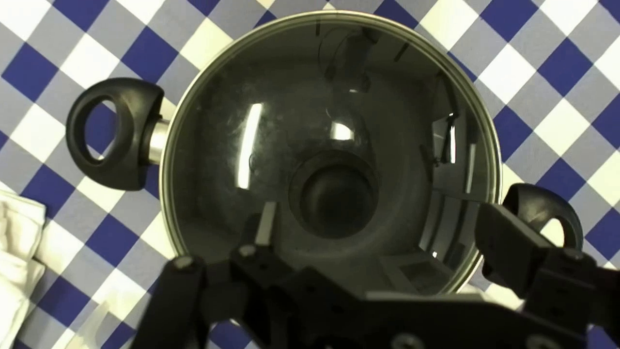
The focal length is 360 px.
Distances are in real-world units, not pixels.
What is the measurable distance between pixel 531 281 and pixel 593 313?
18mm

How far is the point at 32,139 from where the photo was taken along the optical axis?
36.0 cm

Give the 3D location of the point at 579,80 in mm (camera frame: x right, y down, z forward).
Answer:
(275, -98, 365)

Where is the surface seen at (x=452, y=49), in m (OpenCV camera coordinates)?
(0.141, -0.126, 0.355)

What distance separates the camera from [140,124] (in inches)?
10.32

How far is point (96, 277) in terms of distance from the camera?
0.381 metres

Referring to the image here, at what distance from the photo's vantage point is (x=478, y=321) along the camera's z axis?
0.089m

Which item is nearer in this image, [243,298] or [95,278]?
[243,298]

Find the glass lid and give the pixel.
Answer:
(331, 145)

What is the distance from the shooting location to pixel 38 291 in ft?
1.248

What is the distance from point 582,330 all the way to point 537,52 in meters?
0.365

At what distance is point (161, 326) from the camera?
0.084 meters

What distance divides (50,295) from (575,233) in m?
0.503

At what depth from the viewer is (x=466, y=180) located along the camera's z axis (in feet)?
0.920

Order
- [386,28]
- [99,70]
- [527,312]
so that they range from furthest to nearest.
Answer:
[99,70] > [386,28] > [527,312]

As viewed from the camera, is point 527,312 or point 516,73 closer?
point 527,312

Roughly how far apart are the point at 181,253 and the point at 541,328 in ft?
0.807

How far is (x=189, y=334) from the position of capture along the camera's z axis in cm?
8.3
